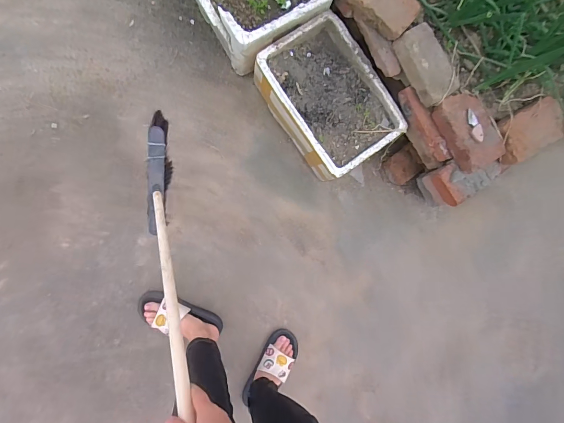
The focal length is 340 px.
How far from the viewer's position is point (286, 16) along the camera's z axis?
85.1cm

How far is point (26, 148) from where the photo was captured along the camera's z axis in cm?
95.5

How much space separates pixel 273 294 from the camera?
1.085 metres

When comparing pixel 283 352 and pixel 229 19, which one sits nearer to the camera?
pixel 229 19

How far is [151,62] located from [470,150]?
944mm

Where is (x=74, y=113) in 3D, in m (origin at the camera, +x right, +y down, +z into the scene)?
(-0.610, -0.287, 0.979)

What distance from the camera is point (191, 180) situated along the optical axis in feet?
3.342

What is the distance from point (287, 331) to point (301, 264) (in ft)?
0.710

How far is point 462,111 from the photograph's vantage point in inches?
34.62

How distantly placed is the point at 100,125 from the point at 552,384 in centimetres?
180.7

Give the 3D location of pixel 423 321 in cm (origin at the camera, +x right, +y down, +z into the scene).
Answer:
(49.3, 38.1, 117.3)

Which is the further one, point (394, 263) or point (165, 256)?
point (394, 263)

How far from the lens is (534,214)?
1.185 metres

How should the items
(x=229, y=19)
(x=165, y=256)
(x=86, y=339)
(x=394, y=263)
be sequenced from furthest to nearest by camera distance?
(x=394, y=263) > (x=86, y=339) > (x=229, y=19) > (x=165, y=256)

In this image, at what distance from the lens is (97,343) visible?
980 mm

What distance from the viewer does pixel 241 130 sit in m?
1.045

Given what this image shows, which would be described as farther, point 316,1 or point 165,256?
point 316,1

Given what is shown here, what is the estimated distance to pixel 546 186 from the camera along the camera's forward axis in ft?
3.851

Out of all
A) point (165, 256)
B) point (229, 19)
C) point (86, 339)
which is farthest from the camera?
point (86, 339)

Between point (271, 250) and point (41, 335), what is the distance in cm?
70.6

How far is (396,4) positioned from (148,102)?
2.434ft

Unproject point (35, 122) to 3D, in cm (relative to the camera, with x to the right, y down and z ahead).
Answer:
(-71.4, -25.9, 96.5)

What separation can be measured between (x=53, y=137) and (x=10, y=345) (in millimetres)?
602
